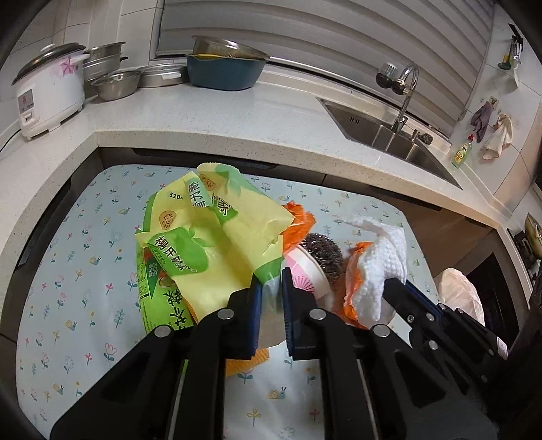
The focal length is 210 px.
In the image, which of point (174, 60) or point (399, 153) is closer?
point (174, 60)

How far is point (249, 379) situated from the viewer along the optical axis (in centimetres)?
16.2

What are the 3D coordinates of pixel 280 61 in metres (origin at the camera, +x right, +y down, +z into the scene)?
(0.039, -0.665, 0.689)

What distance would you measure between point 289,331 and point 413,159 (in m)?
1.034

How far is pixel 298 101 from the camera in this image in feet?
1.992

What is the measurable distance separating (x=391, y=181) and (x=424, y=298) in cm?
35.7

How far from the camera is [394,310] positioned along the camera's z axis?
12.7cm

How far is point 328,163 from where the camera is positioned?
0.374m

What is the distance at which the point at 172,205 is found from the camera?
0.518ft

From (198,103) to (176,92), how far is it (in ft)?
0.450

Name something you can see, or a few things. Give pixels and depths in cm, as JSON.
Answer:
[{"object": "green carton", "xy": [149, 291], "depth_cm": 18.6}, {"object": "yellow-green bag", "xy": [210, 244], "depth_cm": 14.5}, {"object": "steel wool ball", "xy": [322, 250], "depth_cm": 24.0}]

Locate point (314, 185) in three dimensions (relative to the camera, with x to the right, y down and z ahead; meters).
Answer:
(0.085, -0.068, 0.403)

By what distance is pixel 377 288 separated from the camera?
121mm

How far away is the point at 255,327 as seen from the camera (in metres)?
0.075

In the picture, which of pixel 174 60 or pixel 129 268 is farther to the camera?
pixel 174 60

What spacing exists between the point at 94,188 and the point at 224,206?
34.1 cm

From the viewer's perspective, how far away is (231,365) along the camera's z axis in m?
0.156

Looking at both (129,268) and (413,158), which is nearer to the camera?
(129,268)
